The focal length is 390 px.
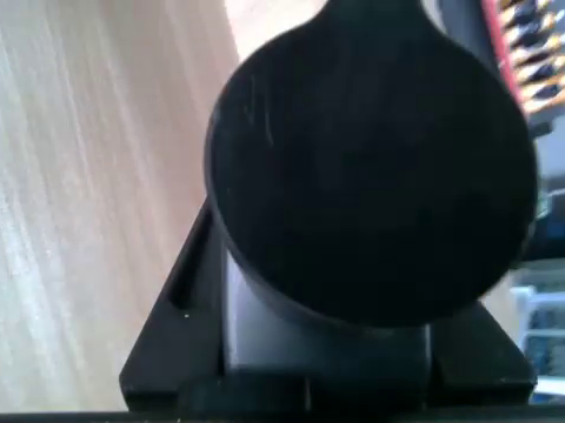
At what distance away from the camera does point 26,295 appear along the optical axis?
0.298 metres

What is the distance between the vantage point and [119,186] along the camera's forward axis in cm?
37.5

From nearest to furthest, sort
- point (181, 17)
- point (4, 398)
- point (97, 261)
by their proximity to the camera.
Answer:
point (4, 398)
point (97, 261)
point (181, 17)

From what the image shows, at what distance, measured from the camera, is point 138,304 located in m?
0.368

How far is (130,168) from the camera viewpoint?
15.25 inches

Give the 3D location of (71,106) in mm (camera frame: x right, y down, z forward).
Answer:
(-200, -100, 353)

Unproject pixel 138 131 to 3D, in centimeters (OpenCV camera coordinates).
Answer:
(-15.4, -8.6, 40.2)

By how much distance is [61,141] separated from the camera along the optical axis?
1.118 feet

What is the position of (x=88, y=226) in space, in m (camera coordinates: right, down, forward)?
(-0.179, 0.014, 0.346)

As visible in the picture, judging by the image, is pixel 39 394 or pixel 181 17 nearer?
pixel 39 394

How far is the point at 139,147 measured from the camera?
0.400 m

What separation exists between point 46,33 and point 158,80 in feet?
0.386

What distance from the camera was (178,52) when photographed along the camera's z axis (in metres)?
0.462

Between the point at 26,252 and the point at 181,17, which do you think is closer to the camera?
the point at 26,252

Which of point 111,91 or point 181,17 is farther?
point 181,17

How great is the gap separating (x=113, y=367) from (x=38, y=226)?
0.142 meters

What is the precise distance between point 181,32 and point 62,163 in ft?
0.778

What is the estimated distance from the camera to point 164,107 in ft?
1.418

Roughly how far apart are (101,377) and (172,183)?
0.667 ft

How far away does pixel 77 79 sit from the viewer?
0.362 m

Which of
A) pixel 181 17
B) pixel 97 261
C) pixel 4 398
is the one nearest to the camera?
pixel 4 398

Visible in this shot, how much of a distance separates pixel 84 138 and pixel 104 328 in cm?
18.0

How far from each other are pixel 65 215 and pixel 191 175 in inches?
5.84
